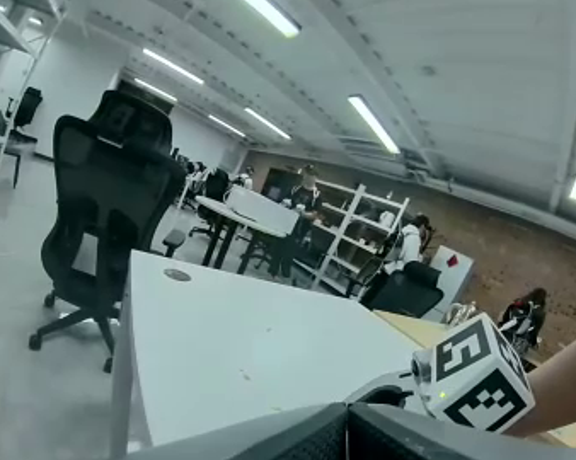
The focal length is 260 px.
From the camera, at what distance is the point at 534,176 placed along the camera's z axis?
2435 mm

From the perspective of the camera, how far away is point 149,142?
850 millimetres

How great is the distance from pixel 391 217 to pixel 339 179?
174.2 centimetres

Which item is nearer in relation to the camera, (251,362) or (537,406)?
(537,406)

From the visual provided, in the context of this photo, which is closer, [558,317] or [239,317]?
[239,317]

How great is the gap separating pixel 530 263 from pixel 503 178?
1315 millimetres

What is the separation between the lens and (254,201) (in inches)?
101.50

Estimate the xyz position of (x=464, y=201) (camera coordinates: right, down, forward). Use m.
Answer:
(2.821, -0.566, 3.619)

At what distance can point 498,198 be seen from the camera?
9.959 ft

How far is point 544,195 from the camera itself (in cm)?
254.9

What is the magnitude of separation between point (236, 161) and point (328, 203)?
100.54 inches

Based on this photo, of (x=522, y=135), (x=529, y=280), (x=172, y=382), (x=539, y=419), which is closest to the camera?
(x=539, y=419)

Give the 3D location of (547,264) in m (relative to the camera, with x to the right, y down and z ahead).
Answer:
(3.545, 0.320, 2.438)

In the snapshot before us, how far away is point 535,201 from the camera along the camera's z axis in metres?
2.81

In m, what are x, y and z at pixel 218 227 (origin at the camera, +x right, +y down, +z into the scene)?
(-0.744, -0.037, 2.833)

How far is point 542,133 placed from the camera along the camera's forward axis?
183.6 centimetres

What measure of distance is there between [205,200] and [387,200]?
2.95 metres

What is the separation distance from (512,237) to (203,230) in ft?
15.65

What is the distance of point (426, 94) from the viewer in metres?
2.61

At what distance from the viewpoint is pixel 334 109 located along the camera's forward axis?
4.17 meters

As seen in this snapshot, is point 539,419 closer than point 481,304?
Yes

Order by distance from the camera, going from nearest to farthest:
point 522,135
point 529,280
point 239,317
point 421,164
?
1. point 239,317
2. point 522,135
3. point 529,280
4. point 421,164

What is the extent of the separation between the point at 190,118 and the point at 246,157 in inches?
61.61
